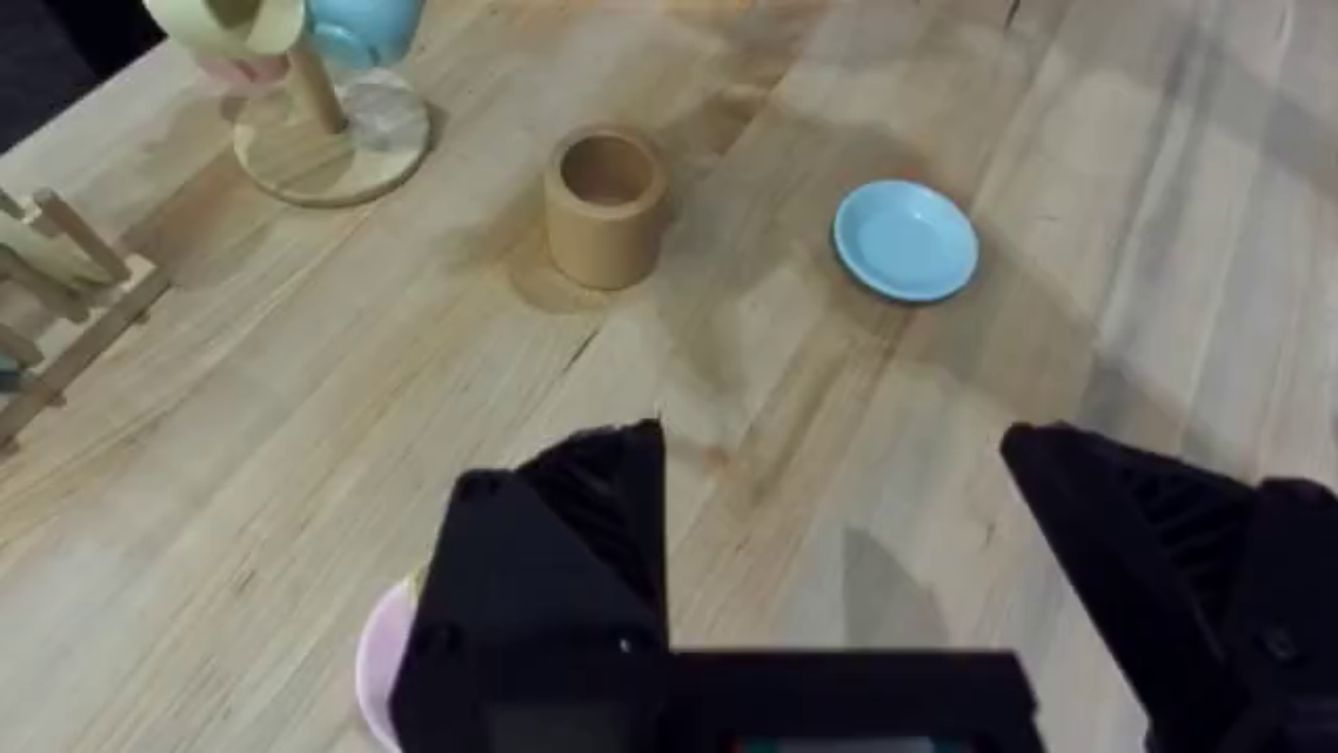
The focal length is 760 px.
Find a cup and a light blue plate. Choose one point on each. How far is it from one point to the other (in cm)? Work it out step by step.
Cup: pixel (364, 30), depth ≈ 32.8 cm
Light blue plate: pixel (908, 247), depth ≈ 41.8 cm
Difference in the image plane ≈ 27.4 cm
Depth difference = 41.8 - 32.8 = 9.0 cm
Total distance = √(difference in the image plane² + depth difference²) = √(27.4² + 9.0²) = 28.8 cm
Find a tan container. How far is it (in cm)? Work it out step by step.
Position in the image: (607, 187)
Edges: (605, 126), (605, 289)
Size in the image = 289 - 126 = 163 px
True size ≈ 7.8 cm
Distance = focal length × true size / size in the image = 760 × 7.8 / 163 = 36.4 cm
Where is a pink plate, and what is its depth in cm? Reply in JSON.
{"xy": [387, 626], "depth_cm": 30.0}
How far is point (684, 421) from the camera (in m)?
0.36
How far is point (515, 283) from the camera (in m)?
0.39
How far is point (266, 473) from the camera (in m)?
0.33
